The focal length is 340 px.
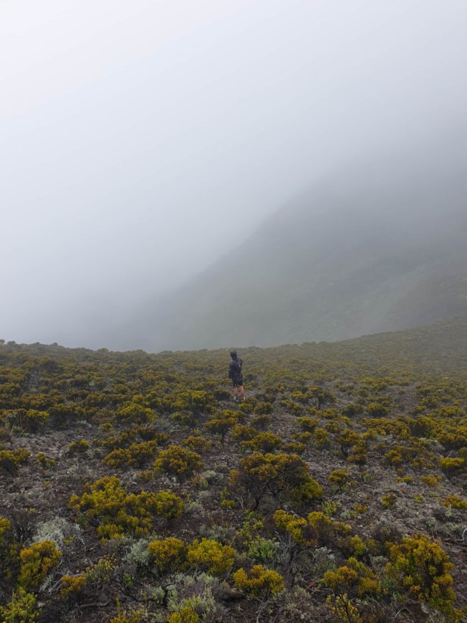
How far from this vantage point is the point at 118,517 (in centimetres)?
715

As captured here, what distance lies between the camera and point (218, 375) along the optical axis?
23.7 m

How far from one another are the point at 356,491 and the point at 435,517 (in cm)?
192

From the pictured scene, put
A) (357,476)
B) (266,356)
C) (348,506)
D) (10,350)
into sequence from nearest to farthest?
(348,506), (357,476), (10,350), (266,356)

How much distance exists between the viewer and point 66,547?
21.0 ft

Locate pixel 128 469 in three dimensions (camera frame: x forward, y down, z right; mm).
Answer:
(9934, 4665, -3073)

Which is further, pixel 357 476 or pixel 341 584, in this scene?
pixel 357 476

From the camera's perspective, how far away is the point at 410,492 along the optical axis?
9.27 meters

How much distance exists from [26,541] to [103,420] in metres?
7.18

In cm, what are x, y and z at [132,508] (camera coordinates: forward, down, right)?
(766, 450, -229)

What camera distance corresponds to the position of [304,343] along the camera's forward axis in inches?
1974

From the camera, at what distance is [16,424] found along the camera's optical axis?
39.4 feet

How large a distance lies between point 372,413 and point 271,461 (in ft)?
30.1

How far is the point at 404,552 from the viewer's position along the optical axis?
20.2 feet

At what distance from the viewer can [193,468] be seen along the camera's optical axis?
9845mm

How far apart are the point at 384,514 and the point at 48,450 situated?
981 cm

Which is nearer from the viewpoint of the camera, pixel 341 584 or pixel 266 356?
pixel 341 584

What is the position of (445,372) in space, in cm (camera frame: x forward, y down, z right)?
(2959, 549, 1873)

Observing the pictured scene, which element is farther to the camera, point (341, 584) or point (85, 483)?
point (85, 483)

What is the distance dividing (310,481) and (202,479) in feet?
9.56

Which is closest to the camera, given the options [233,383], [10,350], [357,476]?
[357,476]

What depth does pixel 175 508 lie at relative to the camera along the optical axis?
7.69 m

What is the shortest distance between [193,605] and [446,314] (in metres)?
86.9
